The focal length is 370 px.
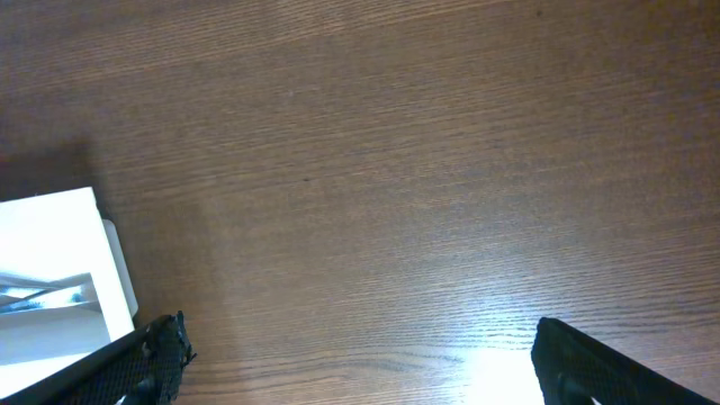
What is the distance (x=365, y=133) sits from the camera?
0.289 m

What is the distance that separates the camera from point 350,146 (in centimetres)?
29.1

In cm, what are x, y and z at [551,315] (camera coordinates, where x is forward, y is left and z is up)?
(29.7, -16.0, -9.4)

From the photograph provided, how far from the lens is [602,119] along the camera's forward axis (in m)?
0.278

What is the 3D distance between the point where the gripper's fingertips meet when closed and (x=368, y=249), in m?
0.204

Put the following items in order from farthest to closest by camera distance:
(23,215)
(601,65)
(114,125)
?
(114,125)
(601,65)
(23,215)

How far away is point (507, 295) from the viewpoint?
11.68 inches

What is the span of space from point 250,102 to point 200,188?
0.081 meters

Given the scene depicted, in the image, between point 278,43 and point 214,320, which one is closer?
point 278,43

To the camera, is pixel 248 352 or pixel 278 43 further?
pixel 248 352

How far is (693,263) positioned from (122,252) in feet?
1.533

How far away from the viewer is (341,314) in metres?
0.306

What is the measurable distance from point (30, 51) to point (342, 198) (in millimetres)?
282

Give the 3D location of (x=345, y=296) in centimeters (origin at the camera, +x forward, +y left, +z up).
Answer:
(30.4, 0.9, -7.9)

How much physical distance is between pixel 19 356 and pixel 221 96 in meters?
0.251

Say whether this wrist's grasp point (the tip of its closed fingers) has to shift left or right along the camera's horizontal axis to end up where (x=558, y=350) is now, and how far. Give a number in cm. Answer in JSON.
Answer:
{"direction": "right", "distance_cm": 4.7}

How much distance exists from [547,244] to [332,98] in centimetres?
20.7

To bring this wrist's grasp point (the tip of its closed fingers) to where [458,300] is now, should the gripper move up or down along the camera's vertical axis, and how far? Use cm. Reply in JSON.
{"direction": "down", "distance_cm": 4.7}

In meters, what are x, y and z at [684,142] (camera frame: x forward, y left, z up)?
(0.277, -0.251, 0.045)

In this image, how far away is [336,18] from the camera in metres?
0.281

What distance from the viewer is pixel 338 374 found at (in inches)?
12.29

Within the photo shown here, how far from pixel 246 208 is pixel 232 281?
0.064m

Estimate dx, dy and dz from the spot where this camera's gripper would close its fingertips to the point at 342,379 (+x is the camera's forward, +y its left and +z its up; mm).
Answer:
(218, 12, -119)

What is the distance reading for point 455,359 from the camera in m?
0.305

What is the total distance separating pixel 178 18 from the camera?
28.7 cm

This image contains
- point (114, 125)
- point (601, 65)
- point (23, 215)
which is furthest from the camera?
point (114, 125)
